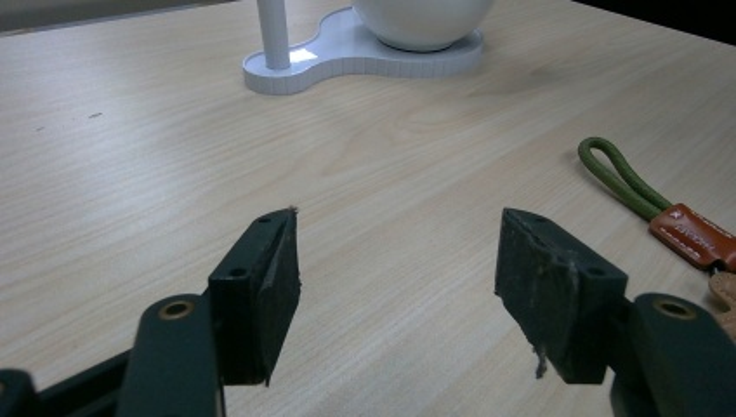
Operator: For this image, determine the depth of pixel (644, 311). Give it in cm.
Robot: 6.2 cm
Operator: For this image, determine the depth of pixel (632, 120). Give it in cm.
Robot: 29.8 cm
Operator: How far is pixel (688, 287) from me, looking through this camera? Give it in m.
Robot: 0.181 m
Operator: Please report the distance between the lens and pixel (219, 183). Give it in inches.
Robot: 8.6 in
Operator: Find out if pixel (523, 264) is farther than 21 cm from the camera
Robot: no
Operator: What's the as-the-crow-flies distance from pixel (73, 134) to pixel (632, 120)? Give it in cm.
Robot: 40.9 cm
